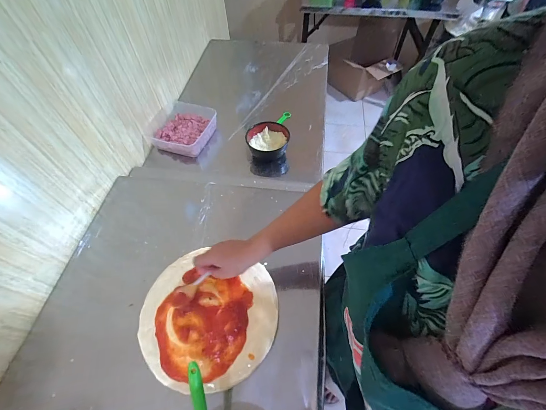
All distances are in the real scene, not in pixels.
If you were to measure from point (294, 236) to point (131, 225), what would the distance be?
0.563 meters

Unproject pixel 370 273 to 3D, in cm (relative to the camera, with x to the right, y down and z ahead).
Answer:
(10.1, 7.0, 27.2)

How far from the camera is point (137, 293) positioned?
0.807 m

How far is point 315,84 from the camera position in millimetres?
1149

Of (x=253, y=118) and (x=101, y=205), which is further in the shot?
(x=253, y=118)

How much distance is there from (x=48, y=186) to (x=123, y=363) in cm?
49.1

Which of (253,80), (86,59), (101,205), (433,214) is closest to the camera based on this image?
(433,214)

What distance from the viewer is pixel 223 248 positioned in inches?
20.56

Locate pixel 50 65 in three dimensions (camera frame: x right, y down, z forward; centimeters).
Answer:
(-46.2, -28.9, 54.6)

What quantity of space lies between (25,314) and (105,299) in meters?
0.209

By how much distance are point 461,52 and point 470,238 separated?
5.14 inches

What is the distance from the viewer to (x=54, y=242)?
597 mm

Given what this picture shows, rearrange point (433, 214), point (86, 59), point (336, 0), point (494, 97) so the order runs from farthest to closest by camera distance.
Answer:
point (336, 0), point (86, 59), point (433, 214), point (494, 97)

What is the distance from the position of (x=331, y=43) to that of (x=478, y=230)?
243.8 cm

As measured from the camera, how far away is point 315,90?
44.58 inches

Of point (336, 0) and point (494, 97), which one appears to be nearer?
point (494, 97)

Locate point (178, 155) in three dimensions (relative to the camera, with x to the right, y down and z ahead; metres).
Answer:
(-0.329, -0.172, 0.921)

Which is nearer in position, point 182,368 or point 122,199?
point 182,368

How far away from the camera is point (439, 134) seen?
191 millimetres

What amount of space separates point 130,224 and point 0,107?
0.411 m

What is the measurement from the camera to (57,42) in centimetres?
55.8

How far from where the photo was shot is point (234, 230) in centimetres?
68.3

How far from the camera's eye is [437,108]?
18.9 centimetres
